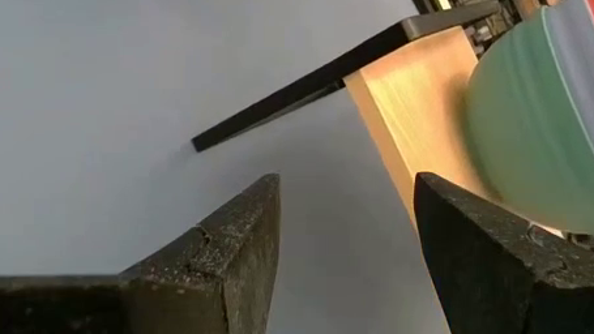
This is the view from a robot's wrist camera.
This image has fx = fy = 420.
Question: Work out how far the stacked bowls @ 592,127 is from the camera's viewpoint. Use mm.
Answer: 212 millimeters.

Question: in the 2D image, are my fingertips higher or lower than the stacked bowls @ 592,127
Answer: Lower.

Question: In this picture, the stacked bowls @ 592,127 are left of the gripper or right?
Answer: Right.

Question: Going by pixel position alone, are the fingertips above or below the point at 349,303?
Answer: Above.

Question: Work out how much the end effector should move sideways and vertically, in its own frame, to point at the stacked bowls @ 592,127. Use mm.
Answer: Right by 133 millimeters and down by 21 millimeters.

